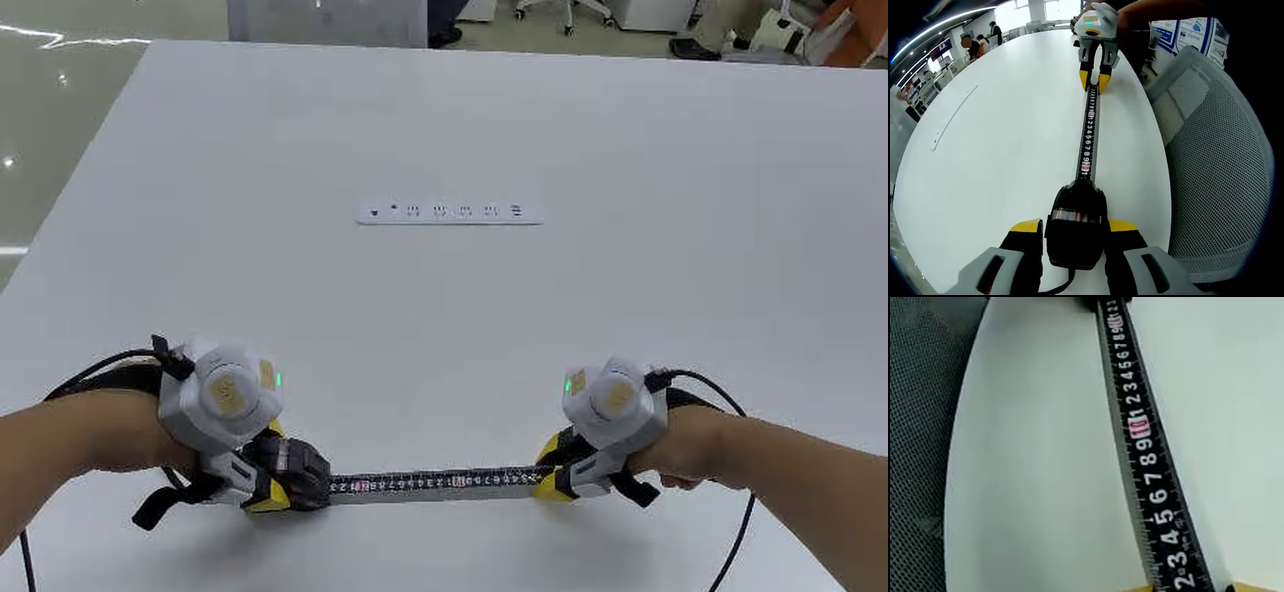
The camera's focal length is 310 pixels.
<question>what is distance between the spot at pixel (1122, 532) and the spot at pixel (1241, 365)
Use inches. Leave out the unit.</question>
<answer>4.8</answer>
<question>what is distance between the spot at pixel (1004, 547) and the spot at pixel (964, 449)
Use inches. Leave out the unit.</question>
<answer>3.4</answer>
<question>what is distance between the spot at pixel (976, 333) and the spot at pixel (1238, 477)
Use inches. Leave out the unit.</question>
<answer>12.9</answer>
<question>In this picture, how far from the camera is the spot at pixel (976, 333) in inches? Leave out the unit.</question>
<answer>13.5</answer>
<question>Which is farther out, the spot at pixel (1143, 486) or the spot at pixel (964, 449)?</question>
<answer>spot at pixel (964, 449)</answer>
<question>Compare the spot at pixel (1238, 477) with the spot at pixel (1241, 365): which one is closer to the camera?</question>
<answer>spot at pixel (1238, 477)</answer>
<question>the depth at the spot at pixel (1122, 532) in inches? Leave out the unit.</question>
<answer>5.8</answer>
